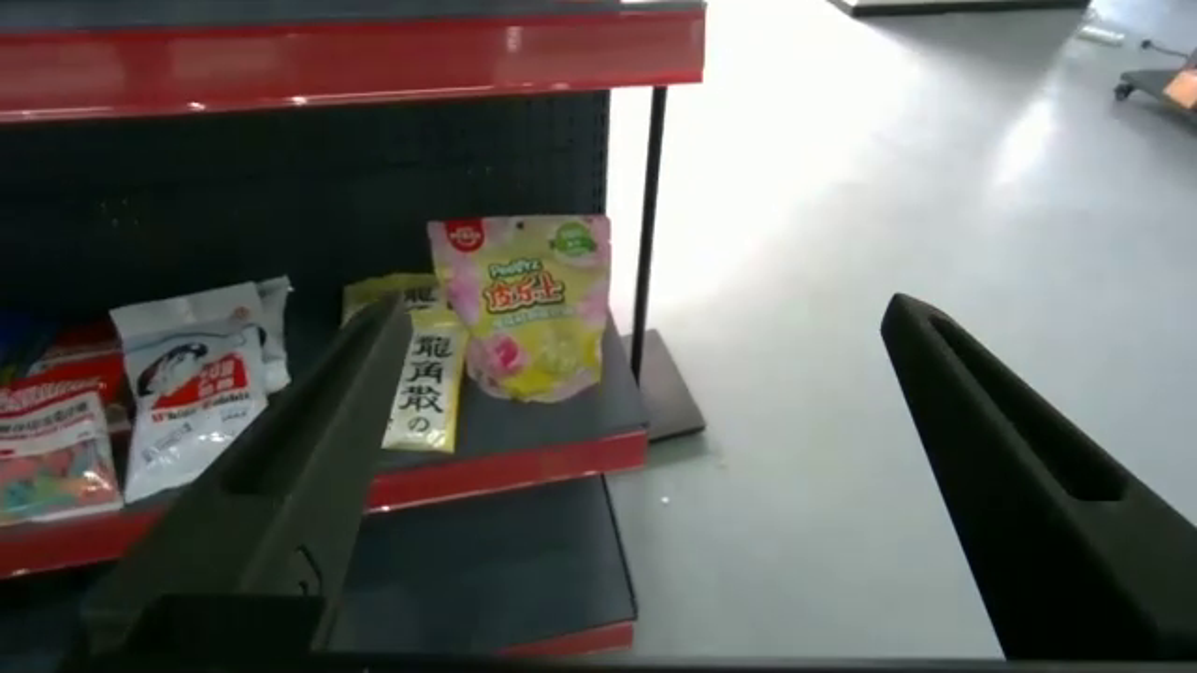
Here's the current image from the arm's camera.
The pink-and-green bag — how wide is it in reality? Answer in a sentence. It measures about 15.6 centimeters.
Can you tell how far the pink-and-green bag is from the camera? Answer in a sentence. The depth is 61.1 centimeters.
